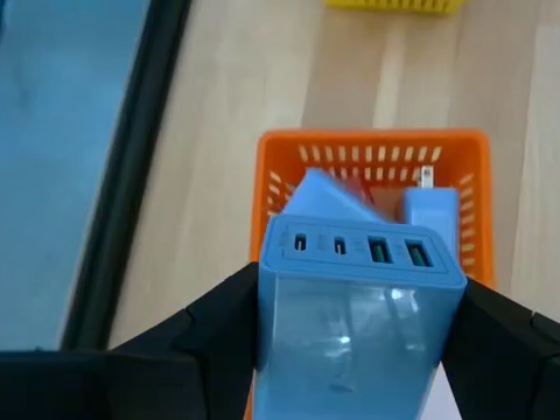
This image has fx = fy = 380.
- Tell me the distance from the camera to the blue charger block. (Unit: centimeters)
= 8.1
